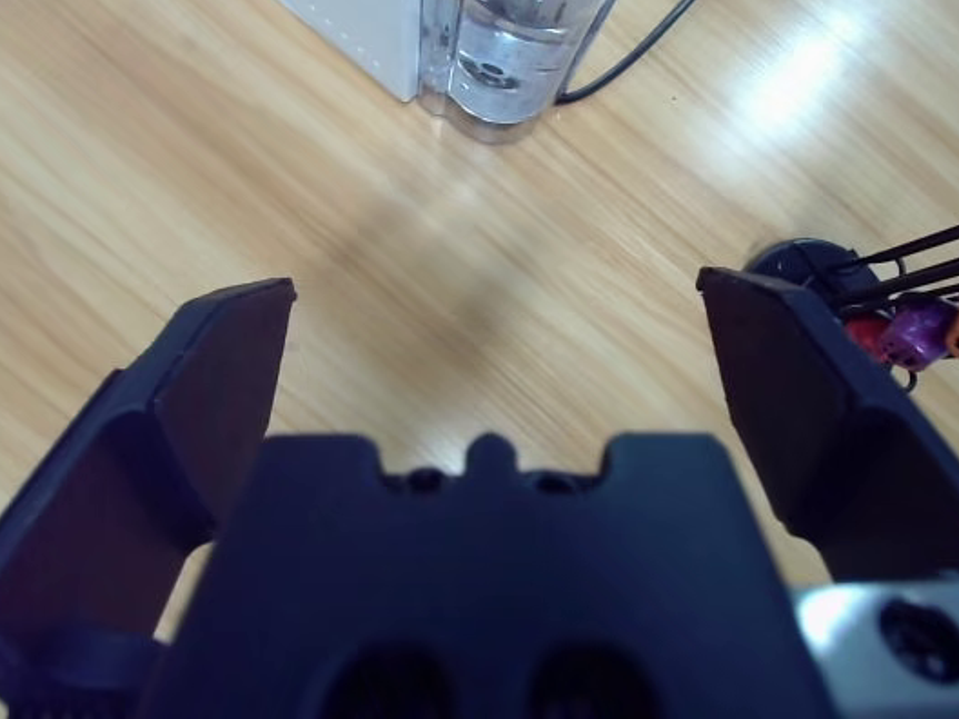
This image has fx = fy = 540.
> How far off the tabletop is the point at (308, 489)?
247 mm
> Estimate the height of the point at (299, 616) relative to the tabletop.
256 mm
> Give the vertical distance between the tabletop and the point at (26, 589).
238 mm
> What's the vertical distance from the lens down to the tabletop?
304 mm
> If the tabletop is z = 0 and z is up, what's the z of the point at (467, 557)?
256 mm
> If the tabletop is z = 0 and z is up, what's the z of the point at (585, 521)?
255 mm
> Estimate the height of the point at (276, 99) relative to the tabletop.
0 mm
